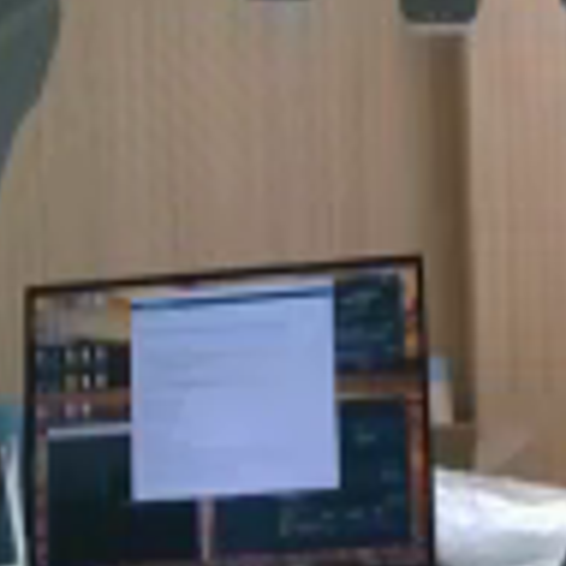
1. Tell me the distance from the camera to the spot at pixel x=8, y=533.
around 2.44 meters
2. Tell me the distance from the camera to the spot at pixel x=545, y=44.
around 2.58 meters
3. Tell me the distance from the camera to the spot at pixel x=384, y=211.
around 2.77 meters
